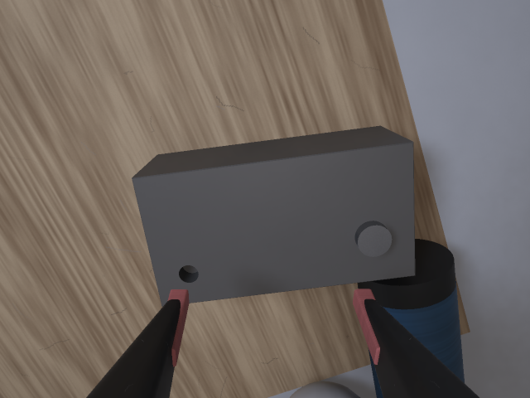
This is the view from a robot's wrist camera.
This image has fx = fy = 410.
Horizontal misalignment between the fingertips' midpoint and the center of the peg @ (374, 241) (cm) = 5.3
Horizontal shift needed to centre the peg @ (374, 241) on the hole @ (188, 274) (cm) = 9.7
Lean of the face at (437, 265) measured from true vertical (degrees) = 0
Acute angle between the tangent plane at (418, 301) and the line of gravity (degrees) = 86
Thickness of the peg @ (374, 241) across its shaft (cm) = 1.7
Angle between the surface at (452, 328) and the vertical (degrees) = 51
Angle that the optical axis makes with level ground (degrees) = 72
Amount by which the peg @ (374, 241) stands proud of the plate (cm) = 0.6
